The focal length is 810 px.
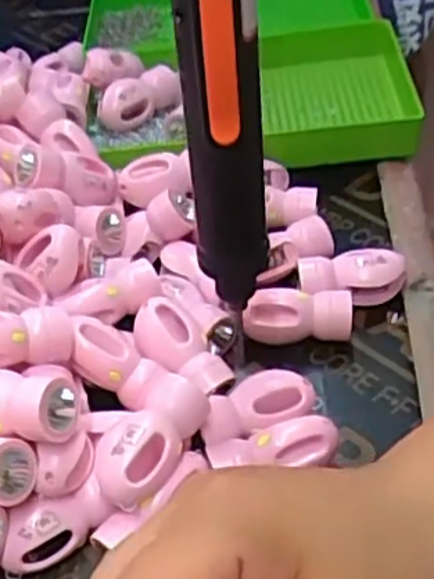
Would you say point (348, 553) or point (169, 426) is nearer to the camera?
point (348, 553)

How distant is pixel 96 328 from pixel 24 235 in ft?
0.23

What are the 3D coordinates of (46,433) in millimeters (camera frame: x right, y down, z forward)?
(-76, 64, 355)

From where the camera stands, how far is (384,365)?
0.47 meters

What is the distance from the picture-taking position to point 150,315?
0.45 m

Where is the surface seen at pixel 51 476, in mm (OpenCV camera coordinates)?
(-77, 87, 369)

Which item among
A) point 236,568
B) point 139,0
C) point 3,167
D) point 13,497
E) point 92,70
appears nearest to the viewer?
point 236,568

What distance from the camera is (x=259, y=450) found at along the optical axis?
0.39m

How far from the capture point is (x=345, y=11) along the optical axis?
2.859 ft

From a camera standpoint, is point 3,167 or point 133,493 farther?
point 3,167

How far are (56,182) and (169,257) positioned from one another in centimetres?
8.4

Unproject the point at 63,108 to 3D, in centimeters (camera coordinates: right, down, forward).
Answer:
(-10.5, -12.2, 56.5)

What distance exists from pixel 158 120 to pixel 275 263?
183mm

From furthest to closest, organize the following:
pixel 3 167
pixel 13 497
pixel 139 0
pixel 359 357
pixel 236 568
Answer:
pixel 139 0 > pixel 3 167 > pixel 359 357 > pixel 13 497 > pixel 236 568

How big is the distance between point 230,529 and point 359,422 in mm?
223

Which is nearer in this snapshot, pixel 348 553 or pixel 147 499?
pixel 348 553

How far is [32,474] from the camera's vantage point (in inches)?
14.33

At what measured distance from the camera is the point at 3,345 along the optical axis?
1.277ft

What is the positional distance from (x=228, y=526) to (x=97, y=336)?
21.4 centimetres

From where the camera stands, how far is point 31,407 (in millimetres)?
358

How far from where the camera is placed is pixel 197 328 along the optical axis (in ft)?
1.48

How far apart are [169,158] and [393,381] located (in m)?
0.21

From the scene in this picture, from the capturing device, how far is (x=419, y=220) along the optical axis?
1.792ft
